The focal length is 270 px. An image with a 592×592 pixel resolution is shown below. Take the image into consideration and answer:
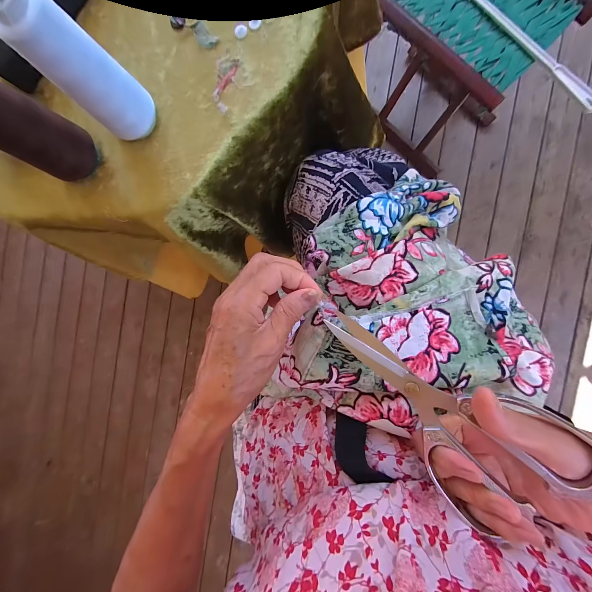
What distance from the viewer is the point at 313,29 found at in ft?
0.770

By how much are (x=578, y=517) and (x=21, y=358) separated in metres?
1.275

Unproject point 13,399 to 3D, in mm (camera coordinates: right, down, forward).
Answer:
(-933, 343, 881)

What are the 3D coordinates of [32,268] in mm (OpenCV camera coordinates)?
(-863, -91, 873)

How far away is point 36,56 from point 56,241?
0.224 meters

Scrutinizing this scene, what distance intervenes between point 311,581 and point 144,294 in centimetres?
85.6

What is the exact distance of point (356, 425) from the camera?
25.3 centimetres

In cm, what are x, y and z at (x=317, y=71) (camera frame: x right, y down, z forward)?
(2.0, -21.2, 25.1)

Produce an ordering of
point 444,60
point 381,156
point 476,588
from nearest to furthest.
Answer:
point 476,588 < point 381,156 < point 444,60

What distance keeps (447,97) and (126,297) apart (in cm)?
112.5

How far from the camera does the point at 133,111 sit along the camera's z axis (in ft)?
0.778

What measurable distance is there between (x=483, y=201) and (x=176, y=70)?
2.658 feet

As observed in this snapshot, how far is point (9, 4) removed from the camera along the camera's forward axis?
0.507ft

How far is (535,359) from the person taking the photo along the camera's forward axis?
0.860 feet

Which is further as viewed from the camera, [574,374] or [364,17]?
[574,374]

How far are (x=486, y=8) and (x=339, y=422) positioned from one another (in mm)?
728

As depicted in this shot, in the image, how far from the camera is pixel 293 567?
0.626 feet

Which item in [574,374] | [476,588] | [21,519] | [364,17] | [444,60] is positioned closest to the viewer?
[476,588]

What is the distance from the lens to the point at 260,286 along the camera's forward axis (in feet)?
0.640

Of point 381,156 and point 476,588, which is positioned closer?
point 476,588

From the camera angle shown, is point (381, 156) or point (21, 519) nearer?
point (381, 156)

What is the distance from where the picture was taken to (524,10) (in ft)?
1.540

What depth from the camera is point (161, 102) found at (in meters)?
0.260
